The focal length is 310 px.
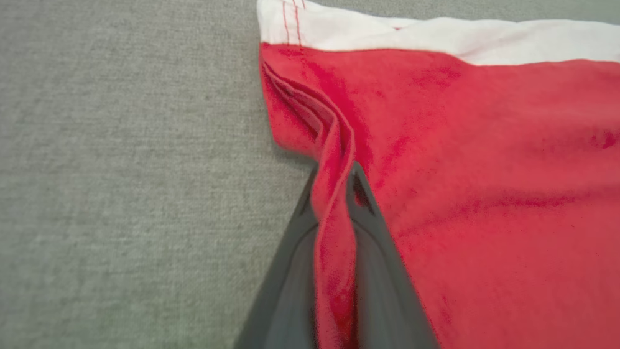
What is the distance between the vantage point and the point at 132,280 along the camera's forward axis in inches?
3.41

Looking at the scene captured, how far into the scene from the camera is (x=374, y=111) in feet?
0.40

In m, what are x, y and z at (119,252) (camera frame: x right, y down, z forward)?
(-0.054, 0.022, 0.089)

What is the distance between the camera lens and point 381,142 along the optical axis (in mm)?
117

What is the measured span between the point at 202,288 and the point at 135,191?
3.7cm

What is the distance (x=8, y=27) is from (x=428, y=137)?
0.588ft

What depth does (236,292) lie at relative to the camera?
8.9 centimetres

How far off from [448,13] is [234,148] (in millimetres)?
161

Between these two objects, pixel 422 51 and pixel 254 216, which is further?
pixel 422 51

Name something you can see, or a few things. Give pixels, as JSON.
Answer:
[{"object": "red garment", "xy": [489, 186]}]

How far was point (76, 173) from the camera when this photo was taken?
0.10m

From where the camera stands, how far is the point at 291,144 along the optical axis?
0.368 ft

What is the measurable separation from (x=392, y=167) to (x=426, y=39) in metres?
0.08

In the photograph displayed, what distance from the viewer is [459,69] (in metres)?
0.14

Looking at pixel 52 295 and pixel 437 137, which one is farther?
pixel 437 137

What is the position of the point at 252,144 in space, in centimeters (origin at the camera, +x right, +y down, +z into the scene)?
(-2.1, -1.1, 11.1)

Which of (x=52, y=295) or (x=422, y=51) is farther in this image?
(x=422, y=51)

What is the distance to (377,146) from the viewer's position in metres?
0.12
